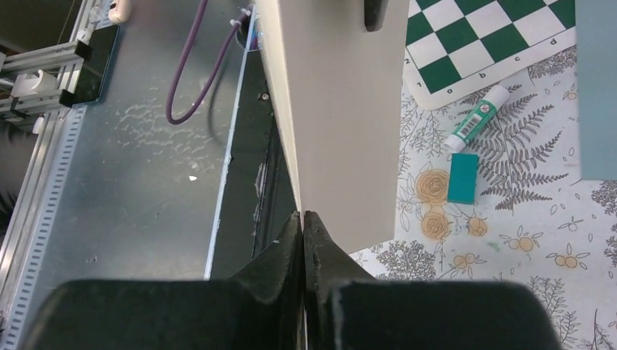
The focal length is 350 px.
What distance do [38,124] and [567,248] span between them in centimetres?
88.1

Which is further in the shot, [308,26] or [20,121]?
[20,121]

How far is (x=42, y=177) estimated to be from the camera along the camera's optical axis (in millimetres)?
636

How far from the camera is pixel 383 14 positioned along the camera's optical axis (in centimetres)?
14.9

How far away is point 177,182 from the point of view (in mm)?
508

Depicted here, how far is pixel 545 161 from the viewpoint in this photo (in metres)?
0.341

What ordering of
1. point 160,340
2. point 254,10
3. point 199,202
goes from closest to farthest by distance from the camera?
point 160,340
point 199,202
point 254,10

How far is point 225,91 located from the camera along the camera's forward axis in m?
0.523

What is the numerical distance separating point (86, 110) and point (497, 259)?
696 mm

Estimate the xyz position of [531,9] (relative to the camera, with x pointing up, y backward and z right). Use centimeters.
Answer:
(18.3, -38.7, 24.7)

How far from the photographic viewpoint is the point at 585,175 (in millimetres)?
325

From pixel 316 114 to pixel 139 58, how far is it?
58.9cm

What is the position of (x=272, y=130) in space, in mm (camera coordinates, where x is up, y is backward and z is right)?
(60, -470, -49)

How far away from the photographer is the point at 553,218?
325 millimetres

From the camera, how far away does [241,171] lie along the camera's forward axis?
18.50 inches

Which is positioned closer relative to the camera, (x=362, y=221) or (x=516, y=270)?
(x=362, y=221)

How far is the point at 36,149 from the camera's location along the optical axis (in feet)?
2.194

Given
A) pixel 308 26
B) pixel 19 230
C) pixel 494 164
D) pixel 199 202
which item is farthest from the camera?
pixel 19 230

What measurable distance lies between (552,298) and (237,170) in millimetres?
370

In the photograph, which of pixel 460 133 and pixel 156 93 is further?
pixel 156 93

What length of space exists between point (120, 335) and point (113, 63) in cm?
74.6

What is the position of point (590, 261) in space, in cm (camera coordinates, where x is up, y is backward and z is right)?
(-7.6, -30.6, 24.8)

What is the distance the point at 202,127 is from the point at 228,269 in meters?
0.214
